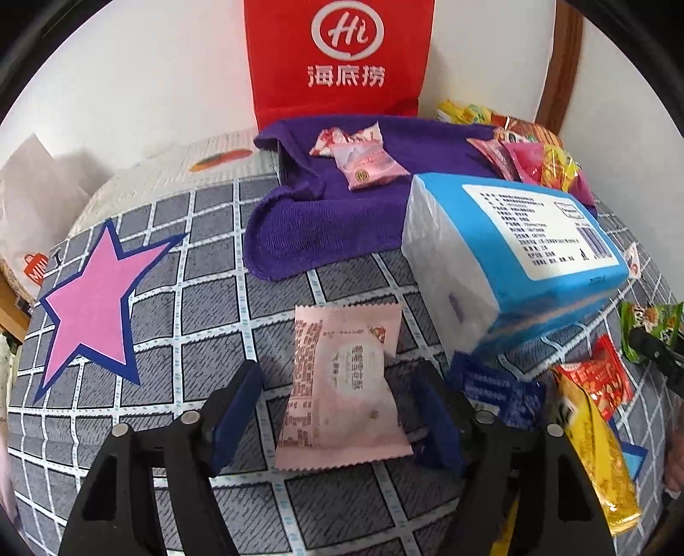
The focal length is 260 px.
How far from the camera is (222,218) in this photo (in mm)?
189

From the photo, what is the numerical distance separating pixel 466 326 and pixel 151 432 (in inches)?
4.99

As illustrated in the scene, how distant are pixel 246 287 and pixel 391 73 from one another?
1.034ft

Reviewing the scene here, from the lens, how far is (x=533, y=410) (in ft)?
0.27

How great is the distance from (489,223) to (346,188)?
0.448ft

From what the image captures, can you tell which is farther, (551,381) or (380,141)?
(380,141)

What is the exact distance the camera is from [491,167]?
0.26 m

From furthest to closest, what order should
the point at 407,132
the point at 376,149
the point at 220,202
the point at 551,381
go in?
the point at 407,132 → the point at 376,149 → the point at 220,202 → the point at 551,381

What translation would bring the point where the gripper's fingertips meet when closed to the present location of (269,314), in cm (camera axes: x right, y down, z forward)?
(-3.7, -2.6, 0.8)

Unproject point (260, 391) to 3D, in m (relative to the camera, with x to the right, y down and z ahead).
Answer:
(-0.035, 0.042, 0.107)

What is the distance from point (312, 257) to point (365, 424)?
99 millimetres

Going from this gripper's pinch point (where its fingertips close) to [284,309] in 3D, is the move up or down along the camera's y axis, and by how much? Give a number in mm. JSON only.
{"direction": "up", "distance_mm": 28}

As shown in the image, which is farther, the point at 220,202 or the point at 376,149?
the point at 376,149

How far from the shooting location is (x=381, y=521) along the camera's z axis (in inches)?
3.04

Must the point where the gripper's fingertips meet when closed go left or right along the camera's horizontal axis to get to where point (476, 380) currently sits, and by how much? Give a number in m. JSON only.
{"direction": "right", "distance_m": 0.058}

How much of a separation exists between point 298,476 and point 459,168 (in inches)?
12.40

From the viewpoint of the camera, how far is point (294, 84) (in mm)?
232

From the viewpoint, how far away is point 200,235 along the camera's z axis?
17.8 centimetres

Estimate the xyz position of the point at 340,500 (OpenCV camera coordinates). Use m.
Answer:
(0.001, 0.083, 0.084)

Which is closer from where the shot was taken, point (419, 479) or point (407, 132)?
point (419, 479)

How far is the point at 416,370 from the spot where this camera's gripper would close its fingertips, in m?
0.04

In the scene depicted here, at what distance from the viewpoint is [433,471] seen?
3.54 inches

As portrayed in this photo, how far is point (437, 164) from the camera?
0.821ft

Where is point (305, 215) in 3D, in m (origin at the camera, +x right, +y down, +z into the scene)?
(-0.018, -0.044, 0.137)

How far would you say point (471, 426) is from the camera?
0.07 m

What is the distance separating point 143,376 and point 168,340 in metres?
0.03

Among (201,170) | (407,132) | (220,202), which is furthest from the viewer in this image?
(407,132)
